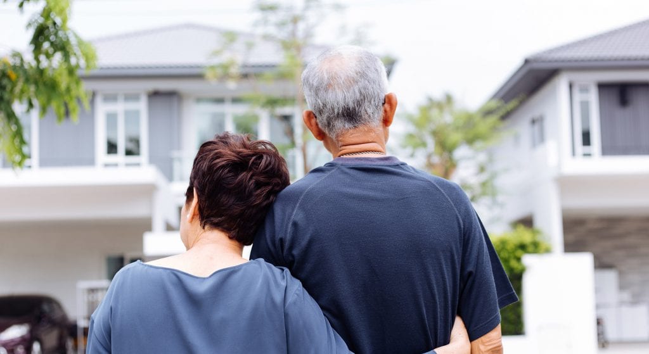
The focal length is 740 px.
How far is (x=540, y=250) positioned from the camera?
12734mm

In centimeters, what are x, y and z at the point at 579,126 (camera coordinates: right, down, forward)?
(524, -103, 1519)

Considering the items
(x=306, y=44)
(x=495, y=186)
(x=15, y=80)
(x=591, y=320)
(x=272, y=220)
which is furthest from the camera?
(x=495, y=186)

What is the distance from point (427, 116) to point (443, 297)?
562 inches

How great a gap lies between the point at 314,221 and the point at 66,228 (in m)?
17.4

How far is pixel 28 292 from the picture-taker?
59.1 feet

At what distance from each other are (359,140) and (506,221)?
17.0 meters

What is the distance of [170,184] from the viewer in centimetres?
1572

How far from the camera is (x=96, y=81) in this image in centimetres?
1562

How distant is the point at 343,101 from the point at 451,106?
1488cm

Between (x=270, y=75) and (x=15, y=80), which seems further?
(x=270, y=75)

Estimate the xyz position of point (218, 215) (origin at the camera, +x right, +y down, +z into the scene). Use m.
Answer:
(-0.29, 0.11, 2.03)

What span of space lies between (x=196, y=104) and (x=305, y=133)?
354cm

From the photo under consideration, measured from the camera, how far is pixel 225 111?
16531 millimetres

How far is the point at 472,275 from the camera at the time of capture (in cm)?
208

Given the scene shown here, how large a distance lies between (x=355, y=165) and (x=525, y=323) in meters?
10.7

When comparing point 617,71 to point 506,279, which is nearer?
point 506,279

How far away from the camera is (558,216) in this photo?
14062mm

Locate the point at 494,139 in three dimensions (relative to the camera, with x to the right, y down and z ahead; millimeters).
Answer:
(3691, -828, 16109)

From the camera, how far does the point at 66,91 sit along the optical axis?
534 centimetres

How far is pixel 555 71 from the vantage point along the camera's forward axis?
14.9 metres

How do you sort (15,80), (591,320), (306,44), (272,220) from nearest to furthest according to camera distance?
(272,220)
(15,80)
(591,320)
(306,44)

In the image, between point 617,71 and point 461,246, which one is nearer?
point 461,246
